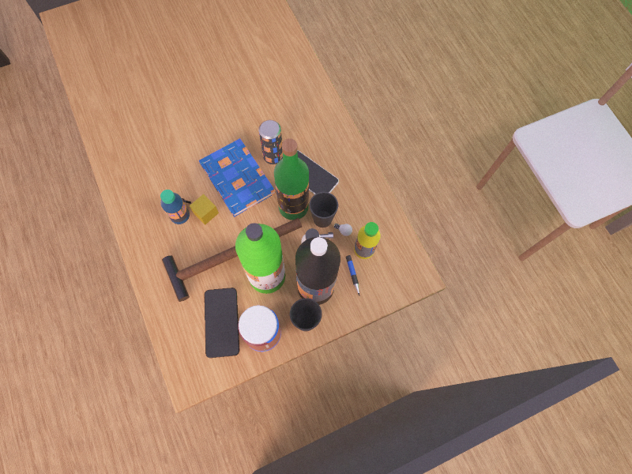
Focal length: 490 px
From the lens, the jar at (x=260, y=328) is about 100 cm away.
Relative to the camera, the bottle at (x=317, y=268) sits at a depth of 91 cm.
Measured in 3D, the distance from the cup at (x=306, y=314) to the hammer at (x=210, y=262) is 26 cm.
From the lens, the cup at (x=306, y=314) is about 114 cm away.
